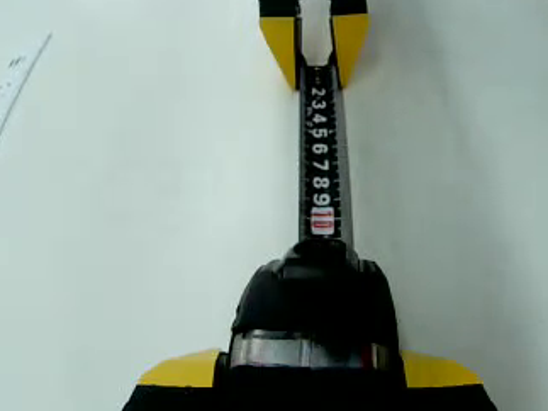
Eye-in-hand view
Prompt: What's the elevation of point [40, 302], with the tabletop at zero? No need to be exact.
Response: 0 centimetres.

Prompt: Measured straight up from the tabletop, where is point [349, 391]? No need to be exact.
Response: 9 centimetres.

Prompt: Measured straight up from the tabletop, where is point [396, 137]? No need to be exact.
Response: 0 centimetres.

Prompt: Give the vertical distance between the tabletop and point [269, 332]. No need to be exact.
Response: 8 centimetres.

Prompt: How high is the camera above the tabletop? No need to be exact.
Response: 17 centimetres.

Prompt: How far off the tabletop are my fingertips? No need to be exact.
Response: 4 centimetres.

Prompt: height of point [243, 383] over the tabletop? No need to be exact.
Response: 8 centimetres.

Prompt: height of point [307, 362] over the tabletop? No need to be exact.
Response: 9 centimetres.

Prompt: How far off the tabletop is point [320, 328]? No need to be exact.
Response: 8 centimetres.

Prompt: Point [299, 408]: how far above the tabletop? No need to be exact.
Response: 9 centimetres.

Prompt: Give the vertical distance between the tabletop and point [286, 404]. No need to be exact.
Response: 9 centimetres.

